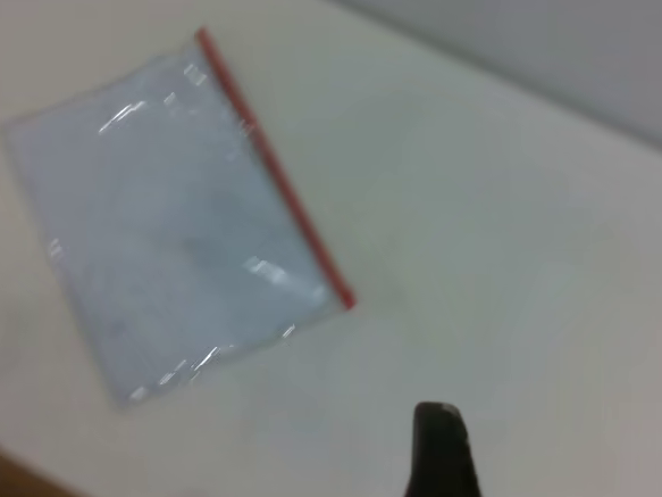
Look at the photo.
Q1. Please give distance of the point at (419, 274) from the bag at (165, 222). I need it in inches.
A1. about 10.0 inches

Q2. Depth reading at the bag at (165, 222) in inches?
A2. about 26.6 inches

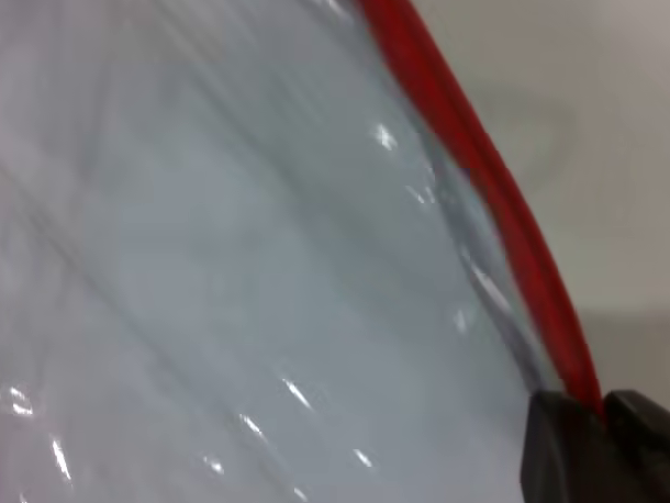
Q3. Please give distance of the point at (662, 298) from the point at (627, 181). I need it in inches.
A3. about 1.4 inches

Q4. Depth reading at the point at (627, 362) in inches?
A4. about 7.6 inches

